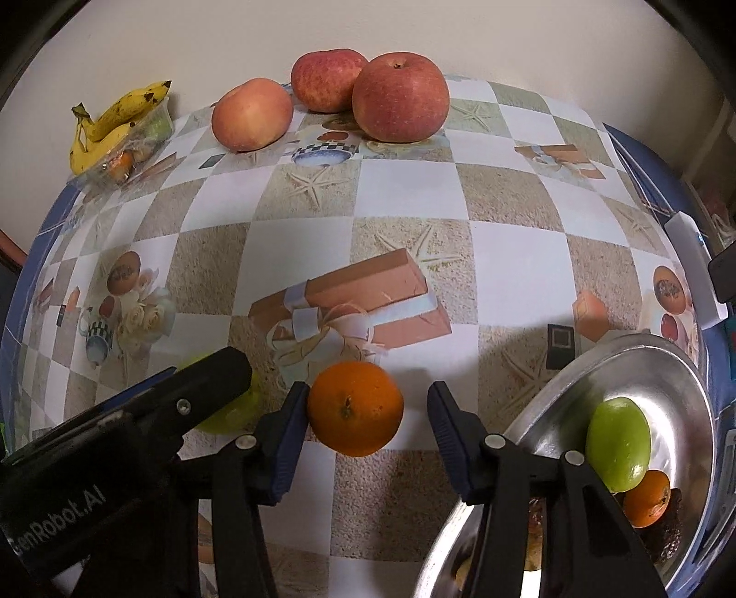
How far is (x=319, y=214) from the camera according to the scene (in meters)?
0.16

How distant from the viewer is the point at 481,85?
0.22 meters

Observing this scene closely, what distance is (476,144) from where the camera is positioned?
187 mm

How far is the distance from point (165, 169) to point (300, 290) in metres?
0.25

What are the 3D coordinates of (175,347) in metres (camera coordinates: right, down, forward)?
(-0.118, 0.020, 0.145)

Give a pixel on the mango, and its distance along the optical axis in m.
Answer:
[229, 414], 0.110 m

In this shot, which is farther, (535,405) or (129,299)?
(129,299)

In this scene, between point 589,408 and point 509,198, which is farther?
point 509,198

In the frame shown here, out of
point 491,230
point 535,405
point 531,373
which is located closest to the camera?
point 535,405

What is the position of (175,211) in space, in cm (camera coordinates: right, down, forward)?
(-15.8, -8.6, 18.2)

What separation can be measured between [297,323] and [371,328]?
0.04 metres

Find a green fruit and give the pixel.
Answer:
(618, 444)

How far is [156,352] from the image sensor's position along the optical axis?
14.5 cm

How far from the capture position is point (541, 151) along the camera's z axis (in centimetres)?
18.7

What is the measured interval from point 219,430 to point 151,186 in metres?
0.26

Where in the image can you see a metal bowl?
[644, 359]

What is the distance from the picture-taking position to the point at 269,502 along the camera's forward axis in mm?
61

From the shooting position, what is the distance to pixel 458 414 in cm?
9.2

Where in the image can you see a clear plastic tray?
(120,156)

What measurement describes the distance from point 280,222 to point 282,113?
114mm

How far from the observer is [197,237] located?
167 mm

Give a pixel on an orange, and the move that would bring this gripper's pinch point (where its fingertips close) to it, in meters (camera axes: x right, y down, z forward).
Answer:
[355, 407], offset (-0.005, -0.004, -0.033)
